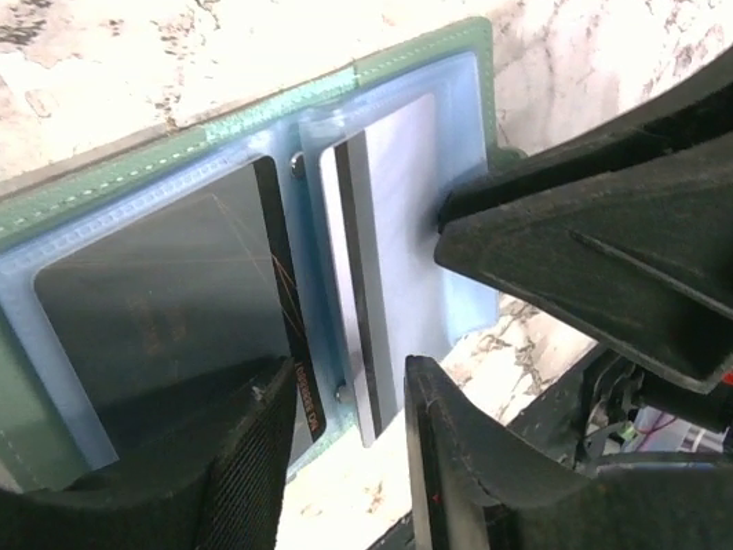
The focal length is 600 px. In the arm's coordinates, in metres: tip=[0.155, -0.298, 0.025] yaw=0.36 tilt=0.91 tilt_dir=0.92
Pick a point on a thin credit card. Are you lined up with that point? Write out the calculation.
Thin credit card: pixel (171, 299)
Going straight down, the gripper lands at: (316, 350)
Offset right in the image: about -0.038 m
Offset up in the image: about 0.029 m
Image right, in the arm's axes = (cos(yaw), sin(yaw)) = (cos(0.36), sin(0.36)) = (0.936, 0.352)
Image up, in the arm's axes = (-sin(yaw), cos(yaw)) = (-0.352, 0.936)
Move = offset right * image right + offset up * image up = -0.038 * (0.936, 0.352) + 0.029 * (-0.352, 0.936) = (-0.046, 0.014) m
New position = tip + move = (0.155, -0.298) + (-0.046, 0.014) = (0.109, -0.284) m
Length of the move = sqrt((-0.046)^2 + 0.014^2) = 0.048 m
Lined up (within 0.02 m)? 0.048 >= 0.02, so no
